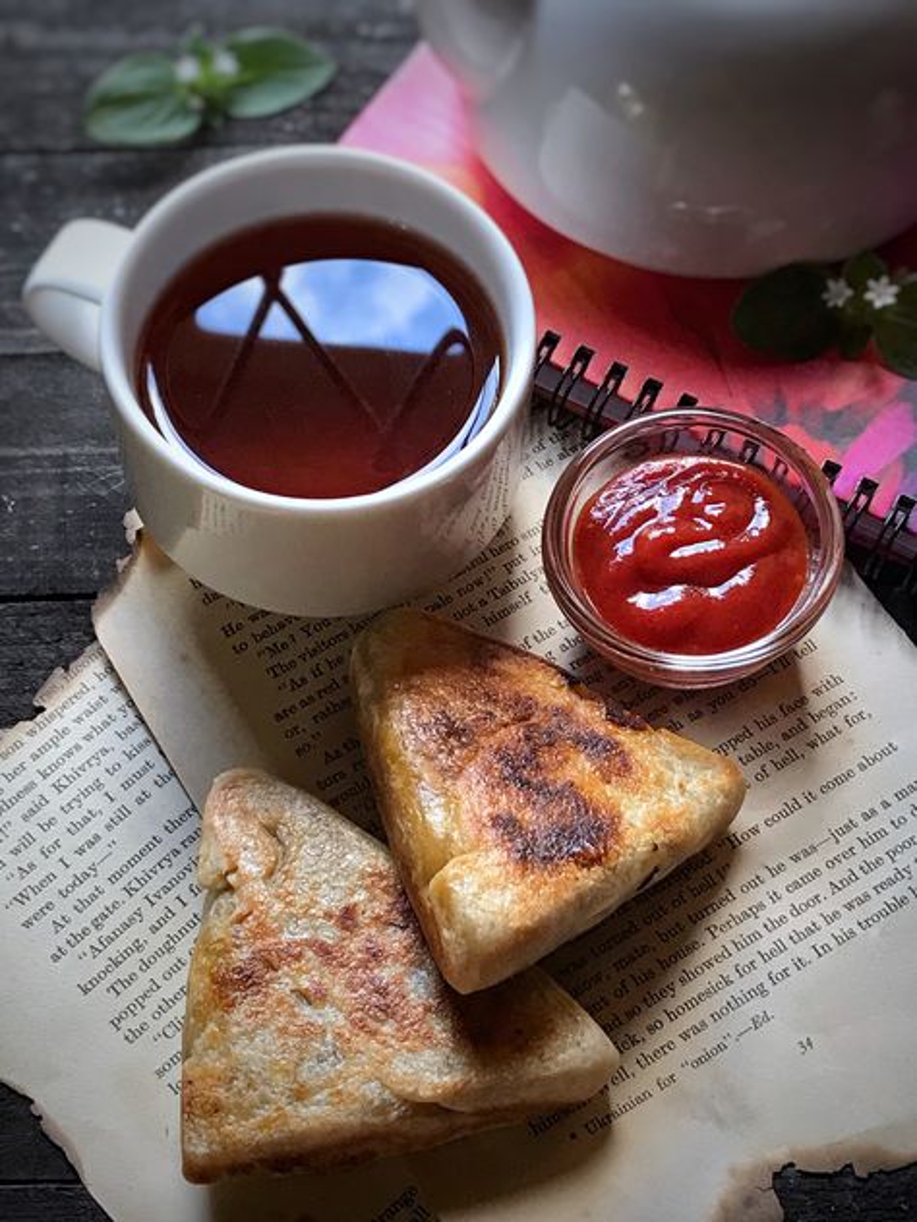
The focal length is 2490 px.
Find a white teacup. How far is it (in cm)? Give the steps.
Location: (252, 521)
Endpoints: (155, 207), (438, 582)
Size in the image = √((438 − 155)² + (582 − 207)²) = 470 px
Physical size ≈ 9.7 cm
Distance from the camera = focal length × physical size / size in the image = 2490 × 9.7 / 470 = 51.4 cm
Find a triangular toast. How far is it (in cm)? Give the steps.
Location: (345, 1006)
Endpoints: (202, 882), (515, 1118)
Size in the image = √((515 − 202)² + (1118 − 882)²) = 392 px
Physical size ≈ 7.8 cm
Distance from the camera = focal length × physical size / size in the image = 2490 × 7.8 / 392 = 49.5 cm
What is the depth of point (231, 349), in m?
0.52
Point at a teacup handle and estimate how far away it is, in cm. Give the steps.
Location: (76, 285)
Endpoints: (59, 347), (93, 221)
Size in the image = √((93 − 59)² + (347 − 221)²) = 131 px
Physical size ≈ 2.8 cm
Distance from the camera = focal length × physical size / size in the image = 2490 × 2.8 / 131 = 53.2 cm
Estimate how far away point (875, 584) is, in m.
0.55
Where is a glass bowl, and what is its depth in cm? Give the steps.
Location: (709, 443)
Endpoints: (542, 555), (840, 517)
Size in the image = √((840 − 542)² + (555 − 517)²) = 300 px
Physical size ≈ 6.5 cm
Distance from the camera = focal length × physical size / size in the image = 2490 × 6.5 / 300 = 54.0 cm
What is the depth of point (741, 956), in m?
0.52
